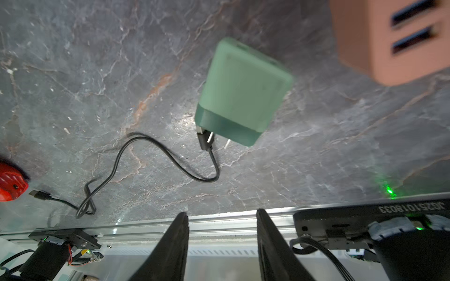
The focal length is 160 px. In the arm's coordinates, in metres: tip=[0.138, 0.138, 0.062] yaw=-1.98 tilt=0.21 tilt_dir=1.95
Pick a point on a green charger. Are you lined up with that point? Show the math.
Green charger: pixel (240, 92)
Where the gripper would land: (231, 157)
Error right in the picture ≈ 0.005 m
Error up in the picture ≈ 0.067 m
Picture right, in the arm's axes = (cos(yaw), sin(yaw)) = (cos(-1.98), sin(-1.98)) = (-0.398, -0.917)
Picture up, in the arm's axes = (-sin(yaw), cos(yaw)) = (0.917, -0.398)
Move = error right * picture right + error up * picture up = 0.005 * (-0.398, -0.917) + 0.067 * (0.917, -0.398) = (0.059, -0.031) m
New position = tip + move = (0.138, 0.138) + (0.059, -0.031) = (0.197, 0.107) m
Distance to move = sqrt(0.059^2 + (-0.031)^2) = 0.067 m
Lined up (within 0.02 m)? 0.067 >= 0.02, so no
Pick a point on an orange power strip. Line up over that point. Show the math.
Orange power strip: pixel (390, 36)
Where the gripper would land: (231, 157)
Error right in the picture ≈ 0.057 m
Error up in the picture ≈ 0.091 m
Picture right, in the arm's axes = (cos(yaw), sin(yaw)) = (cos(-1.98), sin(-1.98)) = (-0.398, -0.917)
Picture up, in the arm's axes = (-sin(yaw), cos(yaw)) = (0.917, -0.398)
Move = error right * picture right + error up * picture up = 0.057 * (-0.398, -0.917) + 0.091 * (0.917, -0.398) = (0.061, -0.088) m
New position = tip + move = (0.138, 0.138) + (0.061, -0.088) = (0.199, 0.050) m
Distance to move = sqrt(0.061^2 + (-0.088)^2) = 0.107 m
Lined up before the move (within 0.02 m)? 0.107 >= 0.02, so no
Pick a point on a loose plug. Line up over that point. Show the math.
Loose plug: pixel (39, 194)
Where the gripper would land: (231, 157)
Error right in the picture ≈ -0.284 m
Error up in the picture ≈ -0.108 m
Picture right, in the arm's axes = (cos(yaw), sin(yaw)) = (cos(-1.98), sin(-1.98)) = (-0.398, -0.917)
Picture up, in the arm's axes = (-sin(yaw), cos(yaw)) = (0.917, -0.398)
Move = error right * picture right + error up * picture up = -0.284 * (-0.398, -0.917) + (-0.108) * (0.917, -0.398) = (0.014, 0.303) m
New position = tip + move = (0.138, 0.138) + (0.014, 0.303) = (0.152, 0.441) m
Distance to move = sqrt(0.014^2 + 0.303^2) = 0.303 m
Lined up before the move (within 0.02 m)? 0.303 >= 0.02, so no
